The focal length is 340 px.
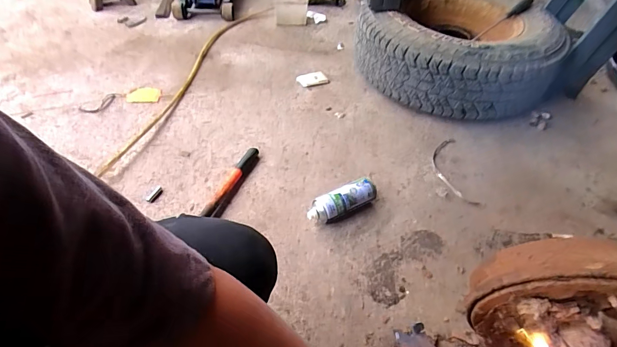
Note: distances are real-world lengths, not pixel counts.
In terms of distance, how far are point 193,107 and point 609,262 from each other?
108.1 centimetres

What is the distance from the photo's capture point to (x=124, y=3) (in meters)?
1.576

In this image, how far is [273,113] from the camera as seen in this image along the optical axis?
44.24 inches

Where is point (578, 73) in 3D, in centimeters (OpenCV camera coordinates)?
(92.0, -34.0, 117.1)

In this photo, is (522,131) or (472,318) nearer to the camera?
(472,318)

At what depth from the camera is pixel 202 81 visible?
4.043 ft

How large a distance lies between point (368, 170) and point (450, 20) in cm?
73.1

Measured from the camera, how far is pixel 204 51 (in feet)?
4.372

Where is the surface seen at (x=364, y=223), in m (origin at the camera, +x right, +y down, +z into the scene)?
(0.139, 0.124, 0.858)

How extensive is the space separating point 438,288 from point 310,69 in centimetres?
87.8

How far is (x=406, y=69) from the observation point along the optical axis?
1.035m

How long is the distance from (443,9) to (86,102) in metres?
1.275

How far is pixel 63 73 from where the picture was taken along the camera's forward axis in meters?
1.235

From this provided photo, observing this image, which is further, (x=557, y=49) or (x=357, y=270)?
(x=557, y=49)

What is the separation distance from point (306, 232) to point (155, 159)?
0.465 metres

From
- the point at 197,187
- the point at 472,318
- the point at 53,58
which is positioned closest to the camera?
the point at 472,318

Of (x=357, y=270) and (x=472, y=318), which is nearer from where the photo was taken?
(x=472, y=318)

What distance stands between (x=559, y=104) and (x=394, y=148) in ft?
2.058

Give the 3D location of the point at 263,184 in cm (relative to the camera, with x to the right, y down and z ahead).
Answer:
(-12.1, 3.0, 92.5)

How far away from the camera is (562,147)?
1.052m

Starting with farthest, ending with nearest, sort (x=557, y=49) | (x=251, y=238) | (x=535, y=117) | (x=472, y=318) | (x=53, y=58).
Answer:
(x=53, y=58), (x=535, y=117), (x=557, y=49), (x=472, y=318), (x=251, y=238)

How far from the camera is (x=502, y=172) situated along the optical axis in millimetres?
984

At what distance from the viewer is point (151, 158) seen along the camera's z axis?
95.2 centimetres
